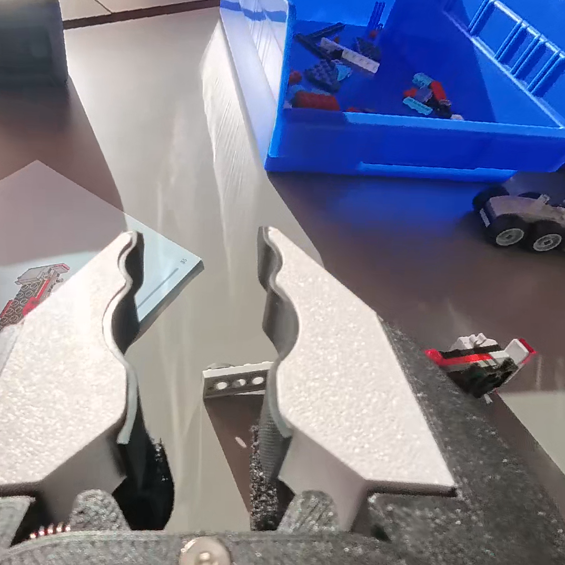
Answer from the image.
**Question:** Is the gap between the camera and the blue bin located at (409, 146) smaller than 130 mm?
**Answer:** No

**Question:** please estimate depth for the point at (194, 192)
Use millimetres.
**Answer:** 260

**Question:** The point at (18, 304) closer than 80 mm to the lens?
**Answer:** No

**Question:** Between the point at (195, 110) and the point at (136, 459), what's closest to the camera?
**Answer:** point at (136, 459)

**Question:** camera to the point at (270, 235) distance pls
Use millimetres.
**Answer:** 130

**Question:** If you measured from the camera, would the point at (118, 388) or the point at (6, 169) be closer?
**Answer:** point at (118, 388)

